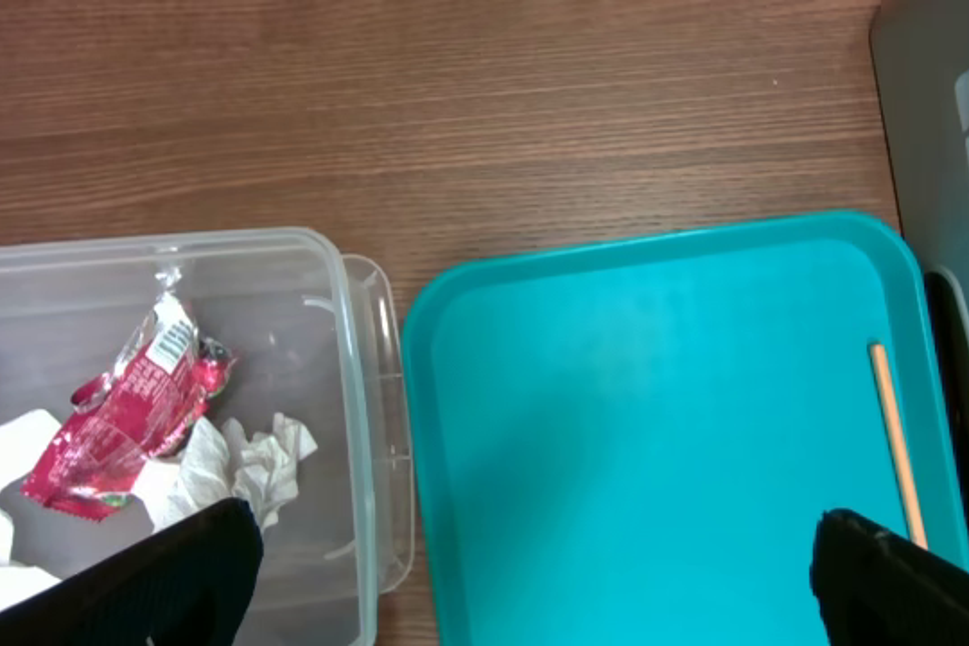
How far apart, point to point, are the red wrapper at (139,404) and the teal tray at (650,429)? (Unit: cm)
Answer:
around 27.5cm
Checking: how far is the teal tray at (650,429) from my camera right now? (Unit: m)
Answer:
around 0.341m
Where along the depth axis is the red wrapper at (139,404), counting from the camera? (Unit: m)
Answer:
around 0.298m
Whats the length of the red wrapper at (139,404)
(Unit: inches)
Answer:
around 4.6in
